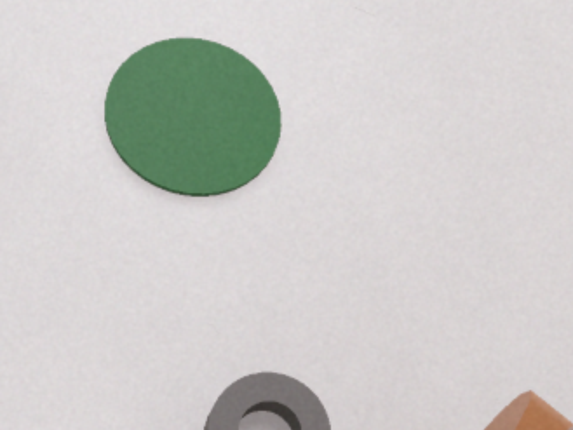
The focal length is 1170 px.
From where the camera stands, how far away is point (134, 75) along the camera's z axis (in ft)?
2.17

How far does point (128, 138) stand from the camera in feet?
2.12

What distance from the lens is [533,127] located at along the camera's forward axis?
2.322ft

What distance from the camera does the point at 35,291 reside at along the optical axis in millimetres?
602

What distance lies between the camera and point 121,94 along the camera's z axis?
65.5 centimetres

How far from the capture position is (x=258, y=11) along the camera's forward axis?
2.303ft
